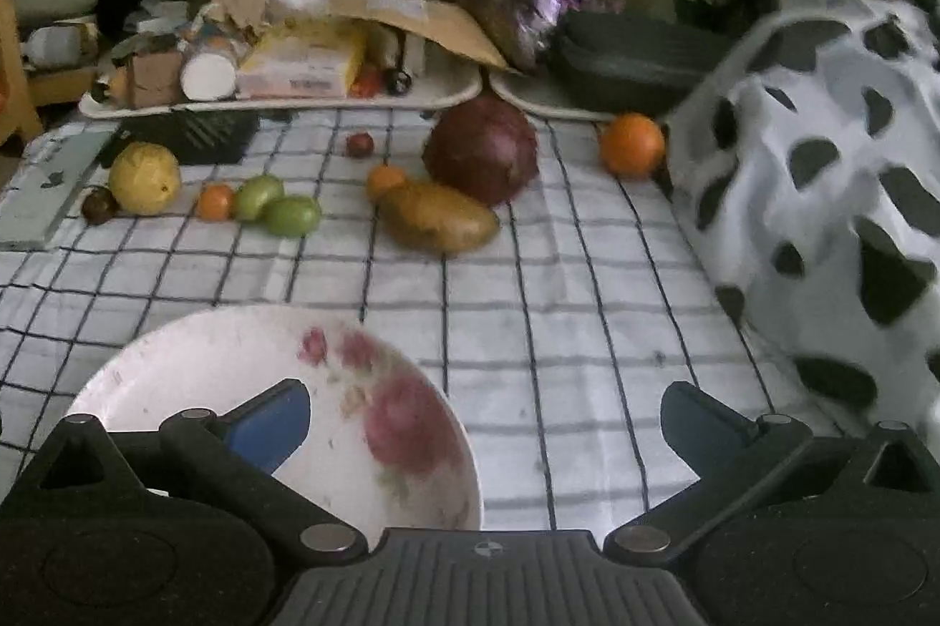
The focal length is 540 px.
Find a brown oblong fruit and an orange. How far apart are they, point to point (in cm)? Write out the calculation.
Brown oblong fruit: at (439, 218), depth ≈ 32.0 cm
Orange: at (632, 144), depth ≈ 39.4 cm
Difference across the image ≈ 15.3 cm
Depth difference = 39.4 - 32.0 = 7.4 cm
Total distance = √(difference across the image² + depth difference²) = √(15.3² + 7.4²) = 17.0 cm
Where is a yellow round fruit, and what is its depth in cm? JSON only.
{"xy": [144, 177], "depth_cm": 31.3}
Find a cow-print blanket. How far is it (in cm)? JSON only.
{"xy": [888, 187], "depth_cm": 30.7}
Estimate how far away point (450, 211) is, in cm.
32.4
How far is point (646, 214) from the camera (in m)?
0.39
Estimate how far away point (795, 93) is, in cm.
36.0
